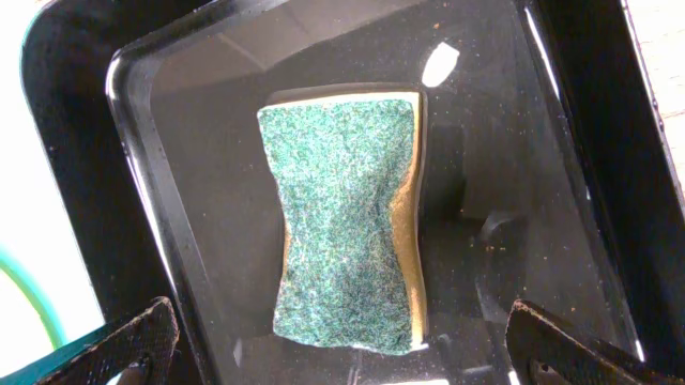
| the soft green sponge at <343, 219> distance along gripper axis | 34 mm |
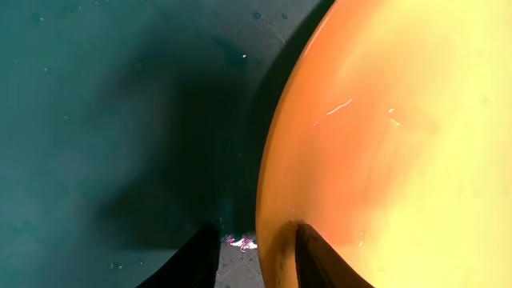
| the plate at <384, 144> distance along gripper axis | 11 mm |
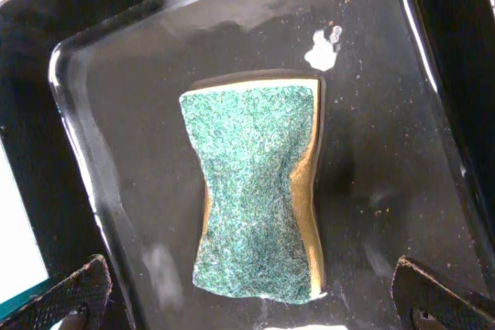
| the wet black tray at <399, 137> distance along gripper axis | 51 mm |
